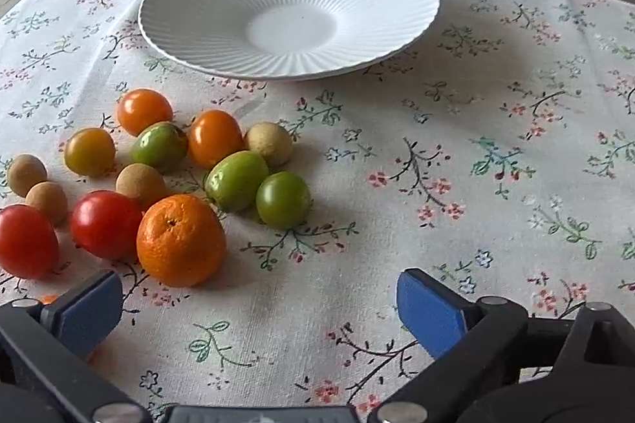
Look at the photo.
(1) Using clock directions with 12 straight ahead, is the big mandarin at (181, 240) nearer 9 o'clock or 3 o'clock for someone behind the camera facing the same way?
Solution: 9 o'clock
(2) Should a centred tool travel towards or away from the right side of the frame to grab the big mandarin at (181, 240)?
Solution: Away from
